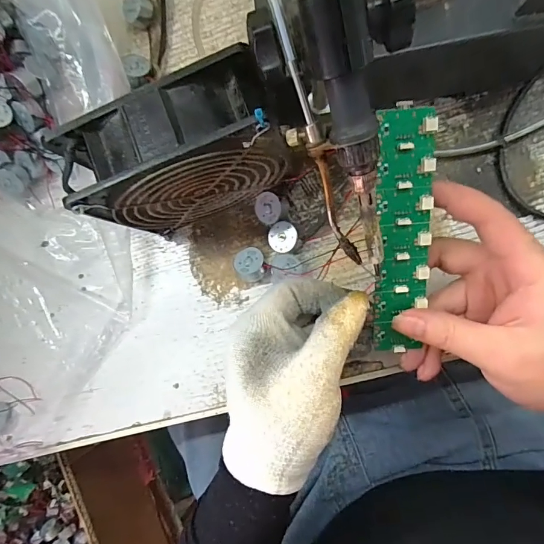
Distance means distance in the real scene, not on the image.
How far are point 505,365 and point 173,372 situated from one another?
235 millimetres

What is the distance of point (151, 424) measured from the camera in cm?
31.7

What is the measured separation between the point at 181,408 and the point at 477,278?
238 millimetres

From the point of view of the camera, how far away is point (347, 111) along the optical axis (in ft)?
0.573

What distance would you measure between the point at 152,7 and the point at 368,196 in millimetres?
258

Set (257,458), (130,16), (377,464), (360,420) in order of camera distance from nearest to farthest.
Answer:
1. (257,458)
2. (130,16)
3. (377,464)
4. (360,420)

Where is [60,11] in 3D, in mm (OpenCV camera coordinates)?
(-147, -181, 286)

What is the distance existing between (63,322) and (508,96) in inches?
15.35

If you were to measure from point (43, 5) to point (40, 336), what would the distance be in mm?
247

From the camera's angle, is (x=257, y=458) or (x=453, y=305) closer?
(x=257, y=458)

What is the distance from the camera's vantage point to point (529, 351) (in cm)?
19.6

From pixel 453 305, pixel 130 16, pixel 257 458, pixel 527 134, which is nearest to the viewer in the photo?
pixel 257 458

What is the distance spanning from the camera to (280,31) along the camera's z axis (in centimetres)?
17.3

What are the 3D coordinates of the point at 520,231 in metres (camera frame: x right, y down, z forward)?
(0.131, -0.021, 0.206)

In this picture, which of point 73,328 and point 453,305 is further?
point 73,328

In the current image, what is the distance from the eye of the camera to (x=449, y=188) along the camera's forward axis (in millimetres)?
215

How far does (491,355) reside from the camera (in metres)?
0.201

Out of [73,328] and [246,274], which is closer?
[246,274]

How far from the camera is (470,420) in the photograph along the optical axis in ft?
1.189

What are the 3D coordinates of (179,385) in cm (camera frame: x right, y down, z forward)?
(-7.5, 9.2, 31.5)

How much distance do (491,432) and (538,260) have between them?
0.756ft

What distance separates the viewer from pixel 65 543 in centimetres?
50.6

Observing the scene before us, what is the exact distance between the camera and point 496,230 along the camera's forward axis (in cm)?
20.9
